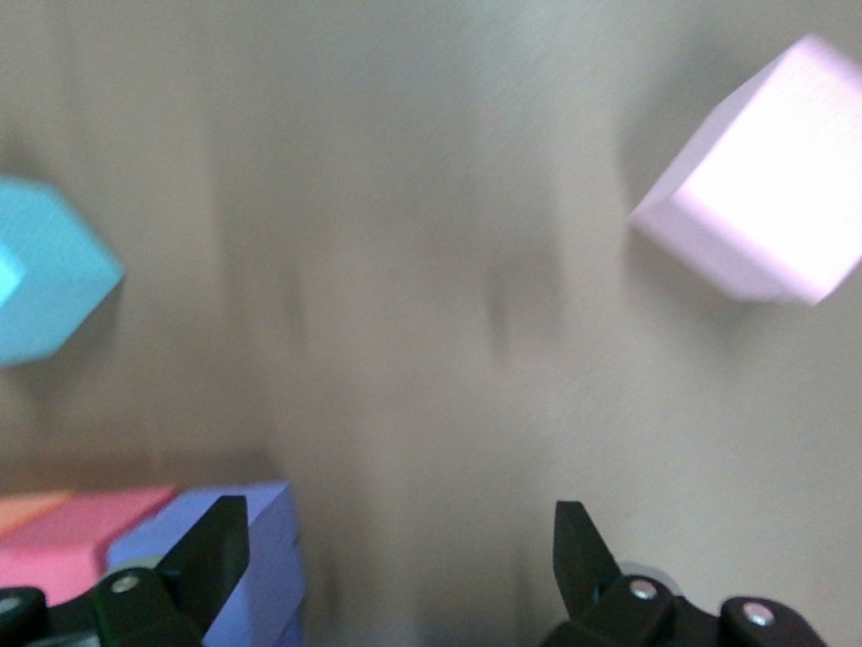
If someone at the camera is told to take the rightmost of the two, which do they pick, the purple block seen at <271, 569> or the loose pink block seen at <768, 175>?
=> the loose pink block
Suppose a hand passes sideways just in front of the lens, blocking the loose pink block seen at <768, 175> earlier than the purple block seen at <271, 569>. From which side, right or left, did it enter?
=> right
